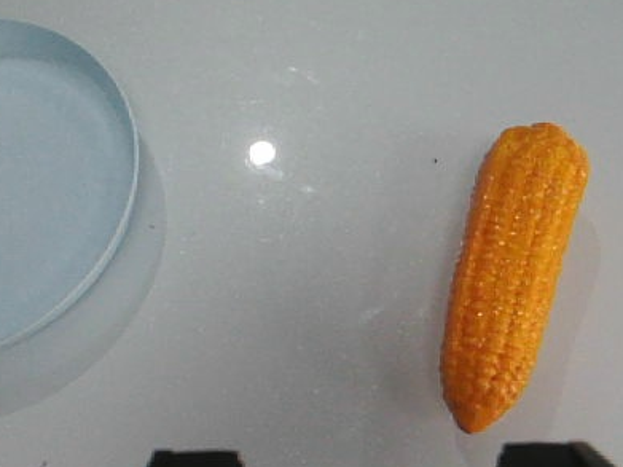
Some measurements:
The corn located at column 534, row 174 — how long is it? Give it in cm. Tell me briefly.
Best guess, 13.4 centimetres.
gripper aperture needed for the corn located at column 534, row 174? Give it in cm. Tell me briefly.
Something like 4.1 centimetres.
